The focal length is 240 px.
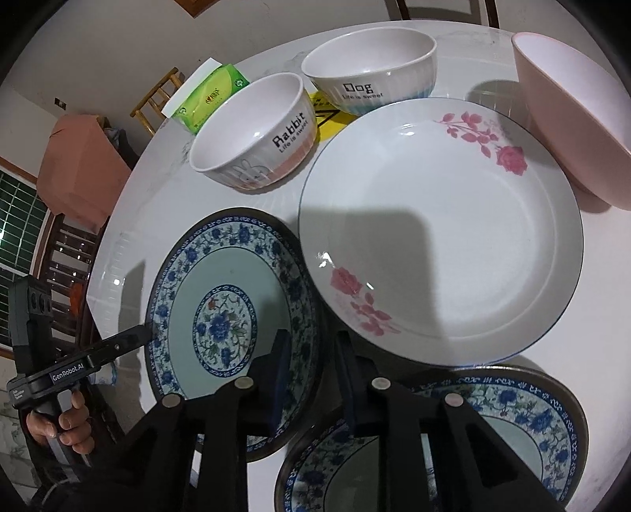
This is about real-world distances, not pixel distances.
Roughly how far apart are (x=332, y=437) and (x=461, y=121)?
0.713ft

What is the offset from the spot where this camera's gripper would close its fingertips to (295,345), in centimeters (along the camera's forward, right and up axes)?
(1.1, -1.1, -0.7)

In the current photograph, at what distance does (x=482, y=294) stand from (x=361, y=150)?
0.394 feet

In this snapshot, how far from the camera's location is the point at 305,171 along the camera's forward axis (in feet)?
0.629

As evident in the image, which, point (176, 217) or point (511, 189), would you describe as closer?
point (511, 189)

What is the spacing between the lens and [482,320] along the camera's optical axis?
0.104 metres

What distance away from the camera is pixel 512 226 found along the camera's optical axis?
10.9cm

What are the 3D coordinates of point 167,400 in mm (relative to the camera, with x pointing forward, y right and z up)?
(63, -49, -43)

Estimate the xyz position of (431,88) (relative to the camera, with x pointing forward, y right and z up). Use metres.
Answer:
(0.131, 0.094, 0.145)

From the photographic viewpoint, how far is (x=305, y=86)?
0.241 meters

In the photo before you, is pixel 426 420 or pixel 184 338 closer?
pixel 426 420

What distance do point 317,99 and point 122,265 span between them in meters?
0.397

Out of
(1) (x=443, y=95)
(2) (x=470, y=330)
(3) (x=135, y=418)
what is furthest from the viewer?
(3) (x=135, y=418)

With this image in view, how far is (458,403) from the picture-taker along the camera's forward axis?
62 millimetres

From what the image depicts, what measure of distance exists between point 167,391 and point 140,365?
0.097m

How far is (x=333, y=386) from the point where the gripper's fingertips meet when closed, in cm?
3.4

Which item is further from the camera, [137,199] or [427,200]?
[137,199]

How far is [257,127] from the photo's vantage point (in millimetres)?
207

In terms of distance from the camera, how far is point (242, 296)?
175 millimetres

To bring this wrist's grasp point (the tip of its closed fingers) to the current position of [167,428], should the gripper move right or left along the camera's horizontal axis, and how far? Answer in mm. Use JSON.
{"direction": "left", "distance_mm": 44}

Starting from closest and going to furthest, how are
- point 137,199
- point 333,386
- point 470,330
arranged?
point 470,330 → point 333,386 → point 137,199

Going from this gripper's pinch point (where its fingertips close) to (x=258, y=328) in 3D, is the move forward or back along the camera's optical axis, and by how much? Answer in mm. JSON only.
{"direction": "forward", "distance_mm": 32}

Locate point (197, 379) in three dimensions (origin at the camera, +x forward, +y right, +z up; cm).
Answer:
(17.4, -9.6, -9.0)

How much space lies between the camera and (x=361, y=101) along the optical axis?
14.1 centimetres

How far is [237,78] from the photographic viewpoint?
11.76 inches

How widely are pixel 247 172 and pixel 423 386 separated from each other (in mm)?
168

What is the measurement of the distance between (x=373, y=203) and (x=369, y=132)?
0.052 m
